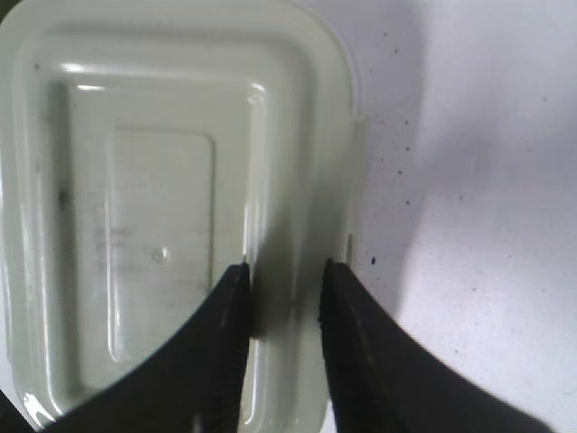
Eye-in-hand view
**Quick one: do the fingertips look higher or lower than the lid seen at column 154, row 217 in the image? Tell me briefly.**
In the image, the fingertips appear lower than the lid seen at column 154, row 217.

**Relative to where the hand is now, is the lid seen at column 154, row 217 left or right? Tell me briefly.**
Easy: left.

